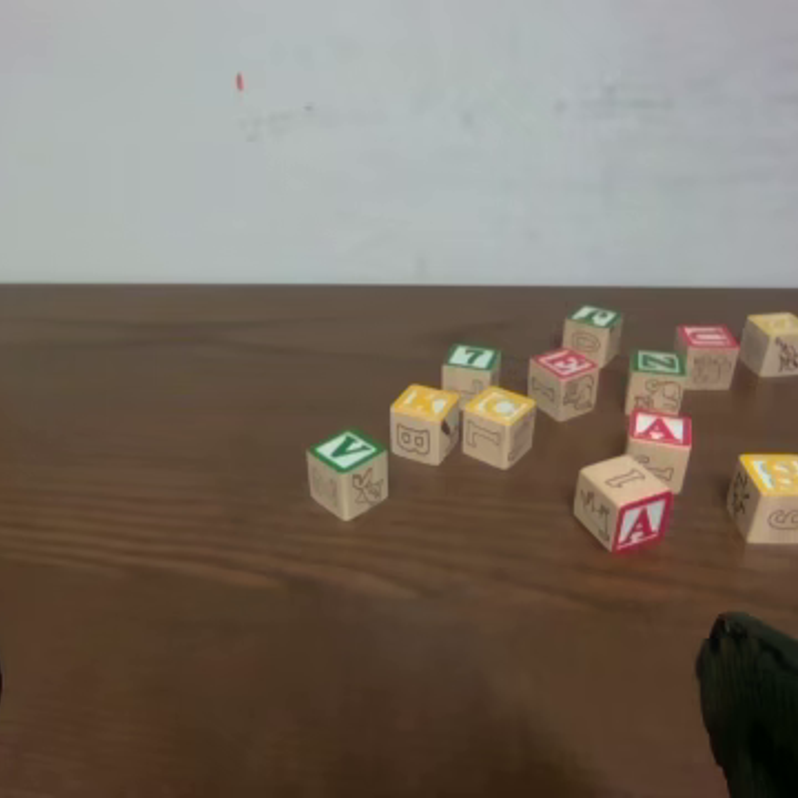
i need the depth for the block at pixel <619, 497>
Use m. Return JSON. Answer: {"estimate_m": 0.320}
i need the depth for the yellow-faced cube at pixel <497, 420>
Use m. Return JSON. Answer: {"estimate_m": 0.381}
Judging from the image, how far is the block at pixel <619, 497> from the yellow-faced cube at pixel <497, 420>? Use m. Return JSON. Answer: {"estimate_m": 0.080}
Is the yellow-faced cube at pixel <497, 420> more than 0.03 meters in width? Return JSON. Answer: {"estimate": true}
